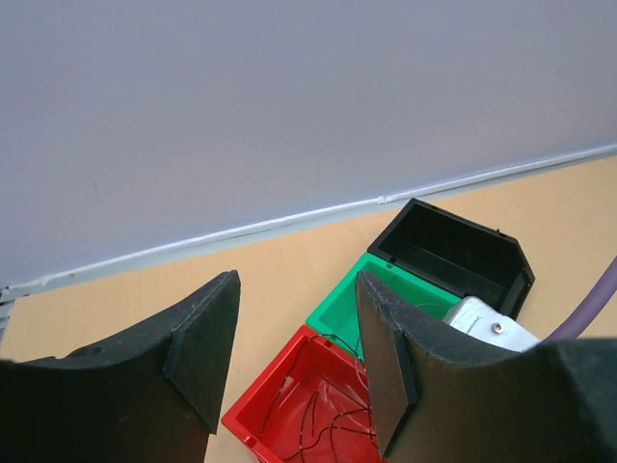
Depth to the surface at (192, 440), please.
(a) 95 mm
(b) 59 mm
(c) 22 mm
(d) 36 mm
(a) 95 mm

Estimate how far the surface at (142, 382) lies from the surface at (246, 20) in the physical scene.
(a) 421 mm
(b) 223 mm
(a) 421 mm

Work out how far the surface at (540, 238) is from the camera's viewpoint.
(a) 557 mm
(b) 832 mm
(a) 557 mm

Any idea how far the surface at (192, 440) is from the surface at (201, 305)?
(a) 4 mm
(b) 34 mm
(c) 16 mm
(d) 8 mm
(b) 34 mm

Need depth of the surface at (342, 391) from the camera.
(a) 860 mm
(b) 410 mm
(c) 1803 mm
(b) 410 mm

Say the depth of the surface at (246, 20).
(a) 642 mm
(b) 1032 mm
(c) 399 mm
(d) 248 mm
(c) 399 mm

Please identify which of the surface at (142, 382) and the surface at (201, 305) is nearest the camera.
(a) the surface at (142, 382)
(b) the surface at (201, 305)
(a) the surface at (142, 382)

please estimate depth for the surface at (468, 70)
(a) 1023 mm
(b) 728 mm
(c) 518 mm
(c) 518 mm

